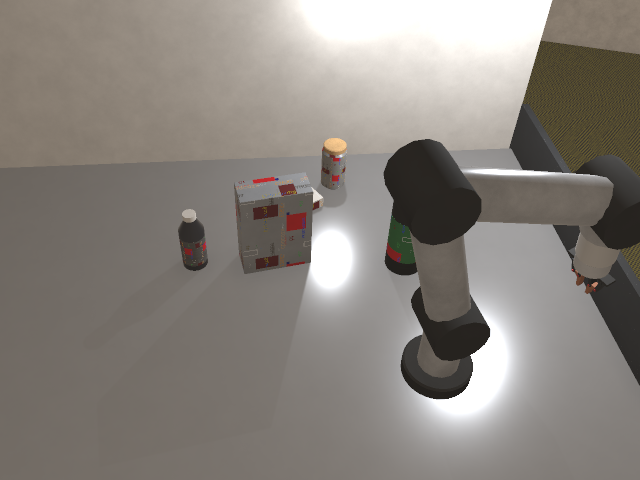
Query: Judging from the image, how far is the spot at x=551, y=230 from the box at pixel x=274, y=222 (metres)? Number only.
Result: 0.73
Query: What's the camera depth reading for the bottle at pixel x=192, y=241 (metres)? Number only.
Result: 1.45
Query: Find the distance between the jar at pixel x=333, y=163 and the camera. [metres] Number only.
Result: 1.68
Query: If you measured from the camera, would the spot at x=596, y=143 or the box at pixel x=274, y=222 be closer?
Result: box at pixel x=274, y=222
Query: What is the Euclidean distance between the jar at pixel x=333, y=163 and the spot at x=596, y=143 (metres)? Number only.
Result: 2.39
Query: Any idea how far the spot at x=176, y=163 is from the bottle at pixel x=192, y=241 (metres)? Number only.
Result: 0.43
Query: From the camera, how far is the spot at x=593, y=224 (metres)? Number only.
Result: 1.06
